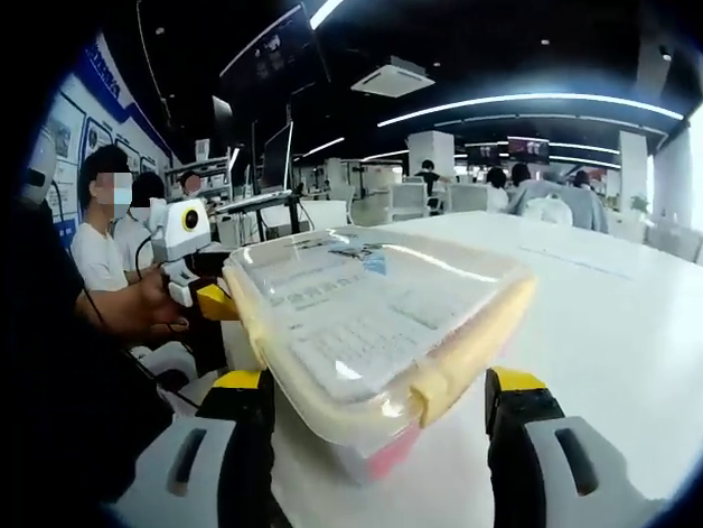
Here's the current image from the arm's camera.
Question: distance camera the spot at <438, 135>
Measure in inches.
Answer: Approximately 173.6 inches.

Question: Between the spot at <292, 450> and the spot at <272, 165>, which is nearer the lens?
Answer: The spot at <292, 450>.

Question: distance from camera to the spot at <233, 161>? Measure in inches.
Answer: Approximately 151.1 inches.

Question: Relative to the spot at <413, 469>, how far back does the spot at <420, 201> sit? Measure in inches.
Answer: Approximately 97.6 inches.

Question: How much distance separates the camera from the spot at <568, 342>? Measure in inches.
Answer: Approximately 5.8 inches.

